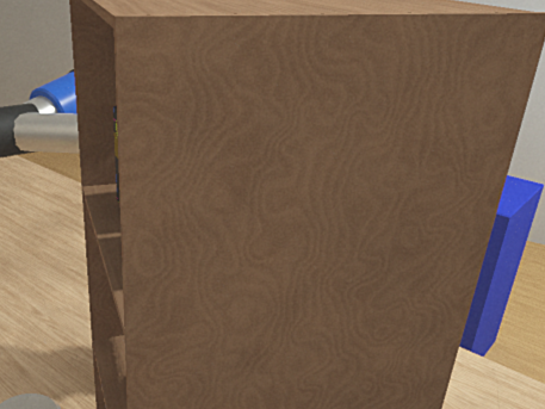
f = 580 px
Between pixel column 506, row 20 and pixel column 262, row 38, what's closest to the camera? The nearer one is pixel column 262, row 38.
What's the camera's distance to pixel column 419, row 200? Somewhere near 34.8 cm.
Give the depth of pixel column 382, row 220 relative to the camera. Approximately 34.4 cm.
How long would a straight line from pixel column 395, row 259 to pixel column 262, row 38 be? Around 16.0 cm.
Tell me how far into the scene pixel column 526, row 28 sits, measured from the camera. 32.8 cm or so.
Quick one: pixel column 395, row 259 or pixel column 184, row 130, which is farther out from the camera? Looks like pixel column 395, row 259.
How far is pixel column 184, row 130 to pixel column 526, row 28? I get 18.9 cm.
